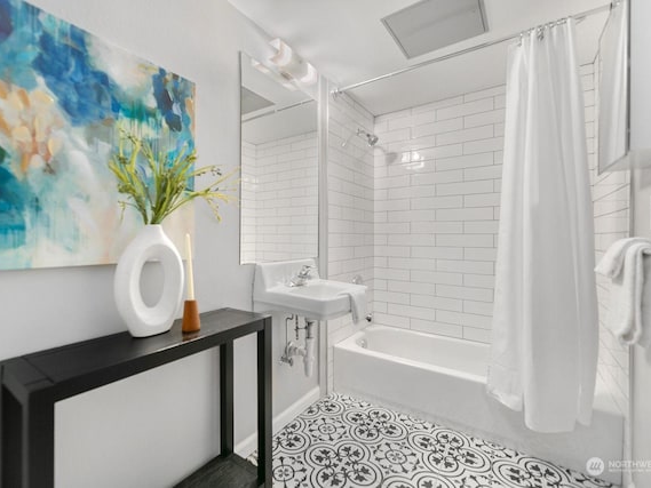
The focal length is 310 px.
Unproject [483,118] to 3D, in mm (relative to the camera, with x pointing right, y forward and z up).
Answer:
(1206, 2456, 968)

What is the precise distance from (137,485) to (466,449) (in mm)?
1601

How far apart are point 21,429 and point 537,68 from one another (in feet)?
7.86

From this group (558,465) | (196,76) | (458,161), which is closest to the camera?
(196,76)

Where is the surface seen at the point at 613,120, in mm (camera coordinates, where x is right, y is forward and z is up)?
(1145, 1301, 493)

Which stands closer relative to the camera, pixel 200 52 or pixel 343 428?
pixel 200 52

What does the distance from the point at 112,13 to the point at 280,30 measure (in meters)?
0.93

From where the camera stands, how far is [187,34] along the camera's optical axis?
4.35 feet

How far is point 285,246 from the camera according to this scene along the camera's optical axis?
1.91m

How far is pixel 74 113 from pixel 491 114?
102 inches

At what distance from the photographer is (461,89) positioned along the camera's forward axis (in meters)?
2.45

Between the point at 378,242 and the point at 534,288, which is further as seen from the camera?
the point at 378,242

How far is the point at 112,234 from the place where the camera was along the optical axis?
1.06 meters

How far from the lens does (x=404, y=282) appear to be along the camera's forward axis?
280 centimetres

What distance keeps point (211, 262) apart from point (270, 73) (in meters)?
1.14

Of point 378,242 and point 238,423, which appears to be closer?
point 238,423

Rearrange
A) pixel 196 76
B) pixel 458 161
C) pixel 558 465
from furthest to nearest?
pixel 458 161 > pixel 558 465 > pixel 196 76

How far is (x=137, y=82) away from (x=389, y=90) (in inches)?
73.8

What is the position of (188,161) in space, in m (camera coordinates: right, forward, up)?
(-0.52, 1.15, 0.31)

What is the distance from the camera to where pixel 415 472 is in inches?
60.6

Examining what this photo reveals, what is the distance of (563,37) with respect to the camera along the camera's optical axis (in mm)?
1502

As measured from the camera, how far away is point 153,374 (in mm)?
1221

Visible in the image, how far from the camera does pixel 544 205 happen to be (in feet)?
4.82
